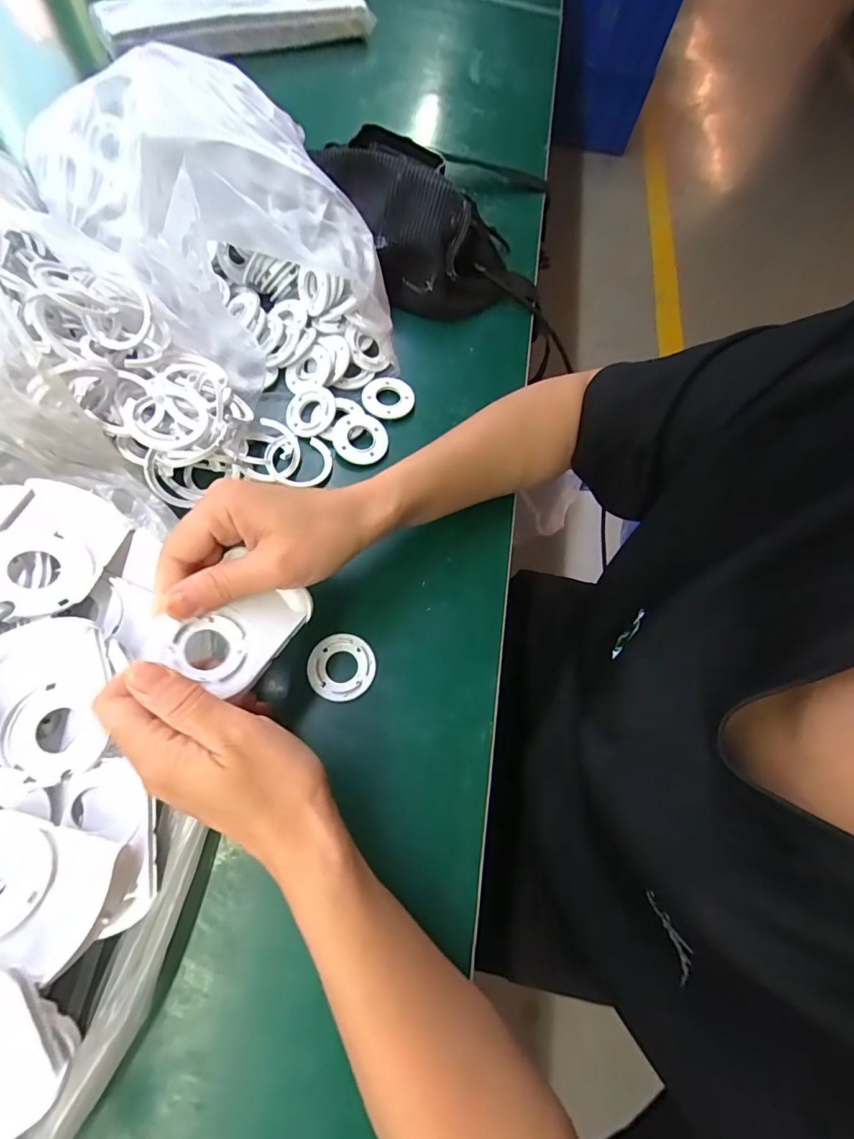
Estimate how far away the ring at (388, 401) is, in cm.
40.6
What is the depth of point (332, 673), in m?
0.307
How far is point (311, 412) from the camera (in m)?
0.386
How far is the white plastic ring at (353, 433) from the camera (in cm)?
38.0
